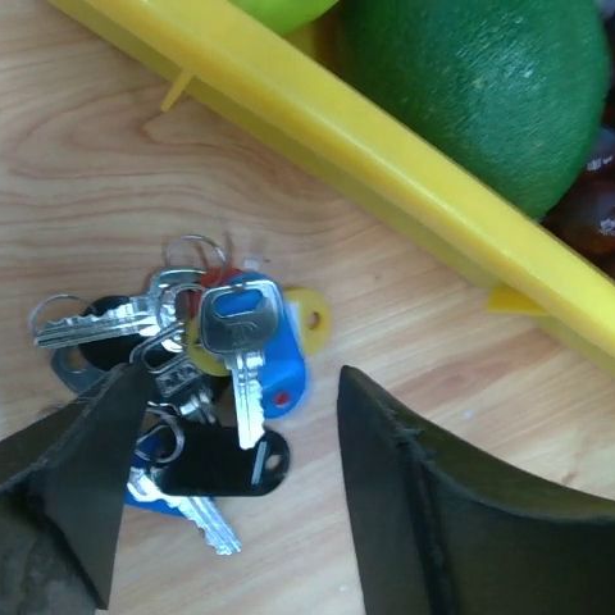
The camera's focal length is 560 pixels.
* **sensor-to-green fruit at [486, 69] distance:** 4.9 inches.
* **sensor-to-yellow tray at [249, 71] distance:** 4.1 inches.
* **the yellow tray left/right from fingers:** 0.1 inches to the right.
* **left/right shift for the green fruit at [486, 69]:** 2.2 inches to the right.
